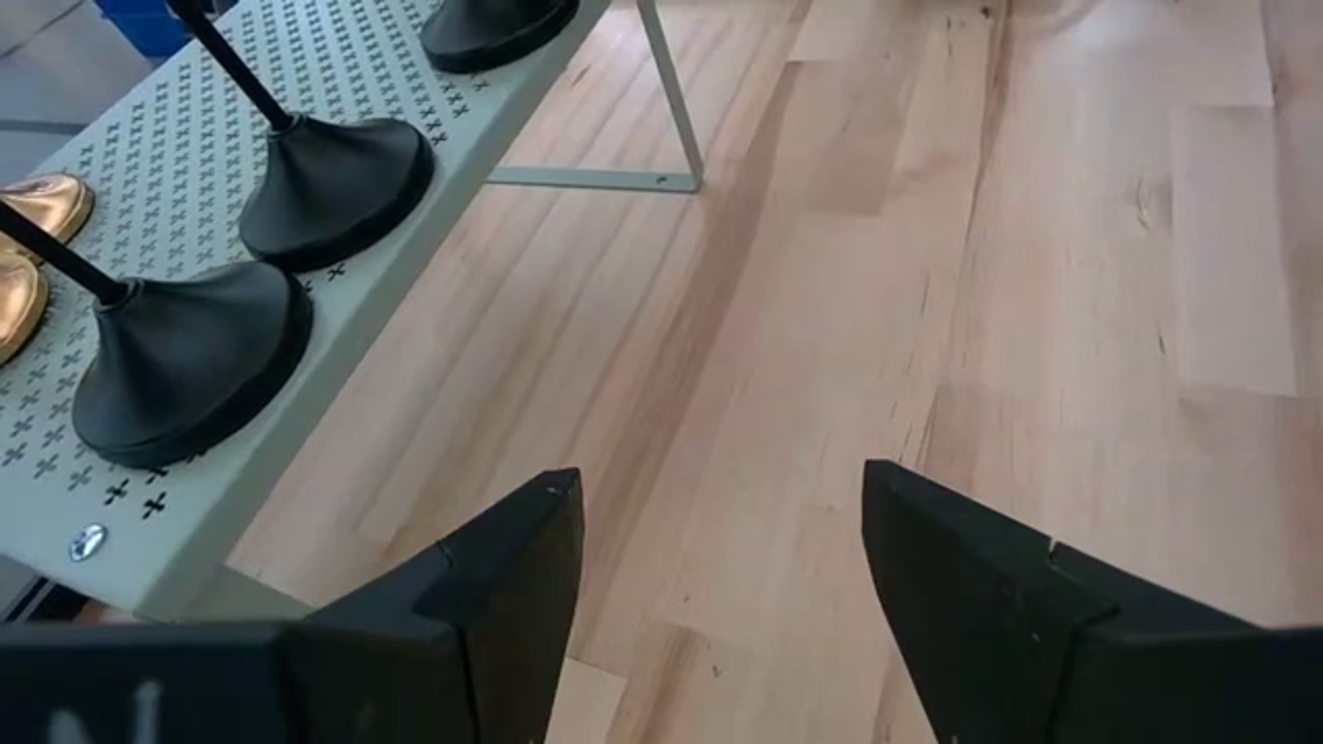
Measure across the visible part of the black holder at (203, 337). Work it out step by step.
True size ≈ 4.6 cm
Edges: (111, 459), (152, 282)
Size in the image = √((152 − 111)² + (459 − 282)²) = 182 px
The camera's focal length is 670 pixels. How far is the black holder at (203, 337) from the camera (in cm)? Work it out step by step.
Distance from the camera = focal length × true size ÷ size in the image = 670 × 4.6 ÷ 182 = 16.9 cm
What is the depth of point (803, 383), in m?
0.32
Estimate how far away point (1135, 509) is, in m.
0.25
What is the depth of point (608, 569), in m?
0.29
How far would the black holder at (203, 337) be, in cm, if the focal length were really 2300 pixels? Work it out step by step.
Distance from the camera = focal length × true size ÷ size in the image = 2300 × 4.6 ÷ 182 = 58.1 cm
